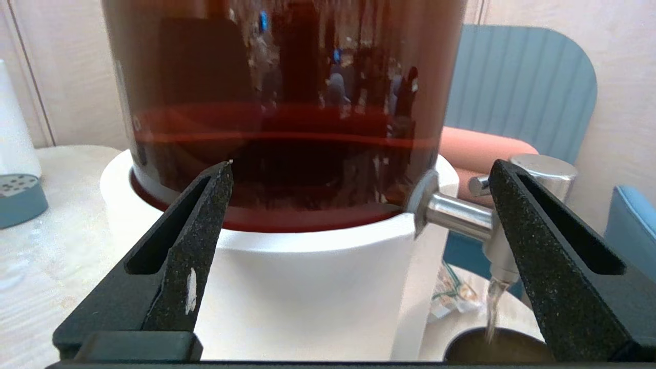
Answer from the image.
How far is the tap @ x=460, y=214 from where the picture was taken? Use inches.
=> 6.7
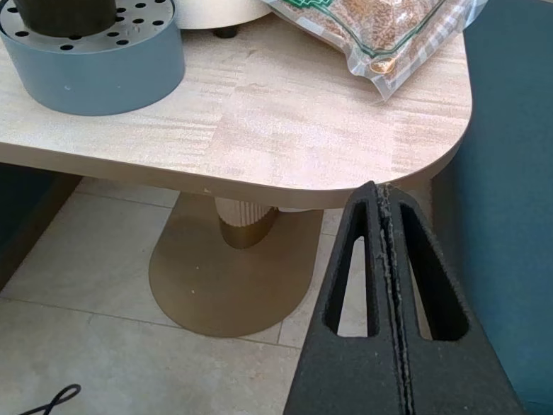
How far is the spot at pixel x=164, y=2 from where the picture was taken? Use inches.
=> 14.5
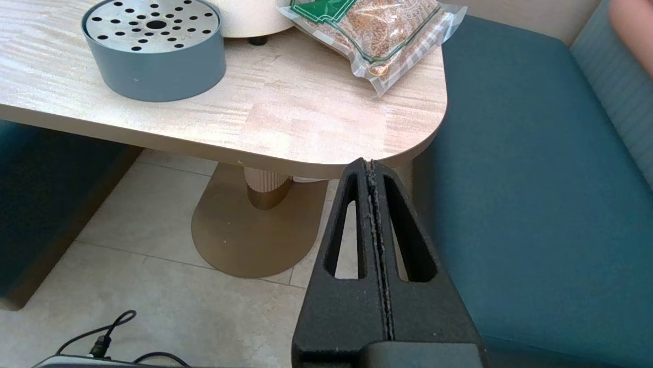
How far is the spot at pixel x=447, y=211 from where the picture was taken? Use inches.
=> 27.2
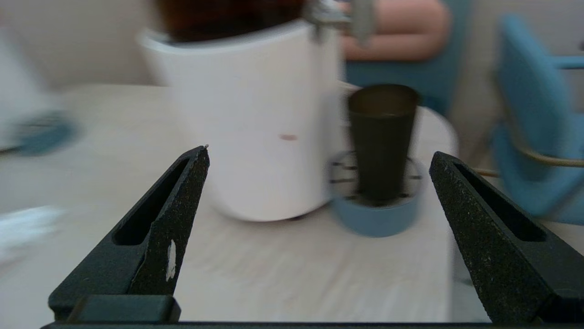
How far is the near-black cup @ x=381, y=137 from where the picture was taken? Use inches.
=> 12.1
